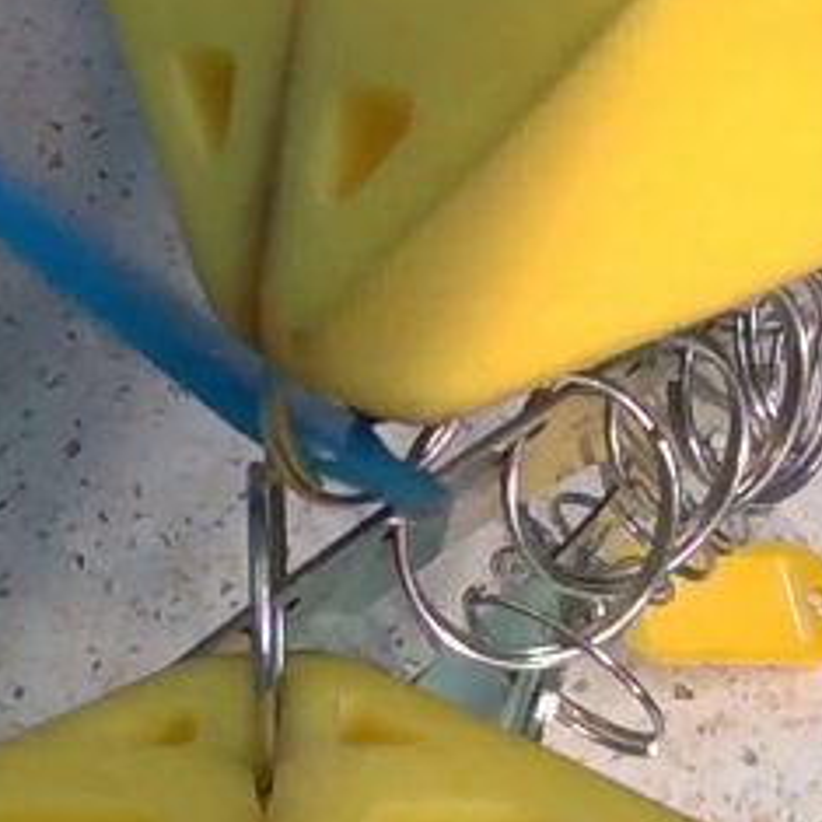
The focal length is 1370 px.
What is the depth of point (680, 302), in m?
0.072
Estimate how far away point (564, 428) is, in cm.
19.4
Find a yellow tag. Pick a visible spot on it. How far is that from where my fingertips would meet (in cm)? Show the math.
Where the fingertips would meet: at (266, 736), depth ≈ 9.3 cm
Yellow tag: at (774, 606), depth ≈ 22.7 cm
Ahead = object depth − fingertip depth = 22.7 − 9.3 = 13.4 cm
Right of the fingertips ≈ 8.7 cm
Down from the fingertips ≈ 2.8 cm
Straight-line distance = √(ahead² + right² + down²) = √(13.4² + 8.7² + 2.8²) = 16.2 cm
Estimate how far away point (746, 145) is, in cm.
6.2
